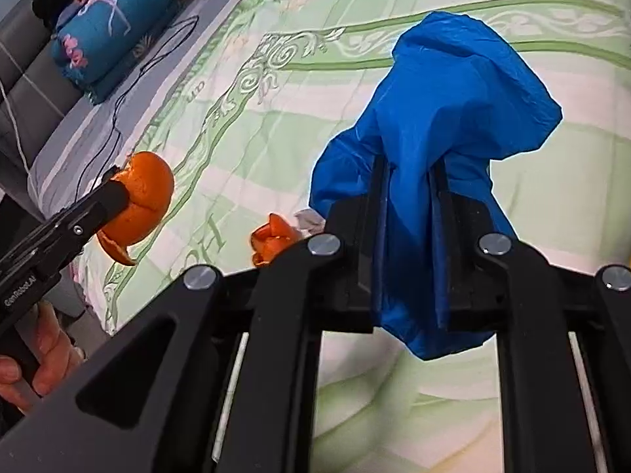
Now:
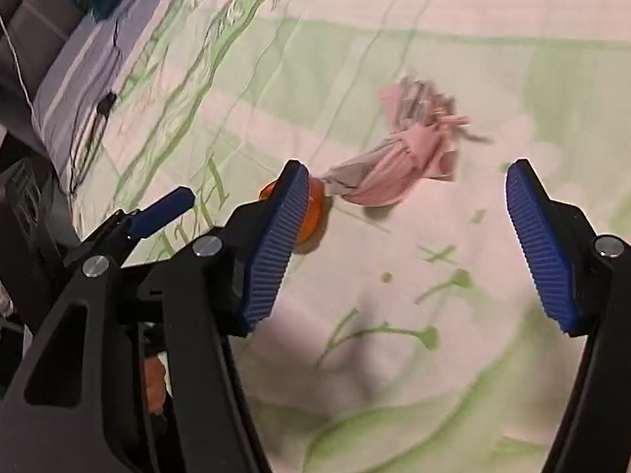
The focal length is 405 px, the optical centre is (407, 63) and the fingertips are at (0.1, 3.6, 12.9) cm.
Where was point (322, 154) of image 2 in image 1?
[297, 210]
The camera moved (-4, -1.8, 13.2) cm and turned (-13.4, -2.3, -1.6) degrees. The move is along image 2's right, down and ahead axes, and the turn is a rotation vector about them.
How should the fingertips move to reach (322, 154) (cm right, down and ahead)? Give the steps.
In image 1: (297, 210)
Lens distortion: too large to triangulate
Estimated depth ~ 35.1 cm
Right of the camera ~ -7.7 cm
Down from the camera ~ 8.3 cm
From the fingertips = (right, down, depth) - fingertips = (-7.7, 8.3, 35.1) - (0.1, 3.6, 12.9) = (-7.8, 4.7, 22.2) cm
Would closing now pinch that exact spot? no
